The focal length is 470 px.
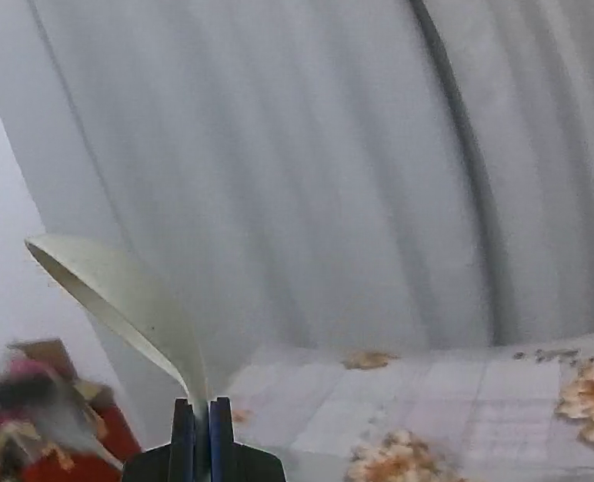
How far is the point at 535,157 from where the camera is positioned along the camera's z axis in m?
0.74

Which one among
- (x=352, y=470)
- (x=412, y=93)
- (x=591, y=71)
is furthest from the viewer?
(x=412, y=93)

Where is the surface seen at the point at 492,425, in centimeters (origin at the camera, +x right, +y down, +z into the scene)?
(18.6, 16.0, 38.6)

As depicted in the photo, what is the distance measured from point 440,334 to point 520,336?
182 mm

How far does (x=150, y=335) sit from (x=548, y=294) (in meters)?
0.86

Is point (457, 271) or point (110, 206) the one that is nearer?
point (457, 271)

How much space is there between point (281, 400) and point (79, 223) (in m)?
0.82

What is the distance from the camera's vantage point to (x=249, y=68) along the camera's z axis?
0.95 m

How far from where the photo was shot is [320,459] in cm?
42.9

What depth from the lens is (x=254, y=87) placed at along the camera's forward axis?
0.96 m

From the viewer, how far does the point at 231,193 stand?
3.528 feet

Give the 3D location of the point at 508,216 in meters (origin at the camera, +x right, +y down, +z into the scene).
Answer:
(0.384, -0.053, 0.799)

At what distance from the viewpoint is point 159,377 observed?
4.137 feet

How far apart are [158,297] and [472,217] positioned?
848mm

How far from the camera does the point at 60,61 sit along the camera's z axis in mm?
1114

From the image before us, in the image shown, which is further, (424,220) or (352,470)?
(424,220)

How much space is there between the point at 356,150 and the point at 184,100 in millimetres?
416

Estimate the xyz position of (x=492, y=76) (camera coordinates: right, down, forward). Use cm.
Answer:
(33.2, -27.6, 71.2)

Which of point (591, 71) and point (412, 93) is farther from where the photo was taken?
point (412, 93)

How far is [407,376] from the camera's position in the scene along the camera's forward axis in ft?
1.71

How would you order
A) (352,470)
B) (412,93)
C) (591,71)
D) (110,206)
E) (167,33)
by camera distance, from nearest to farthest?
(352,470) → (591,71) → (412,93) → (167,33) → (110,206)

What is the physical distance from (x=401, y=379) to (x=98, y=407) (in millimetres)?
925

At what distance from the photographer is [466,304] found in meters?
0.93
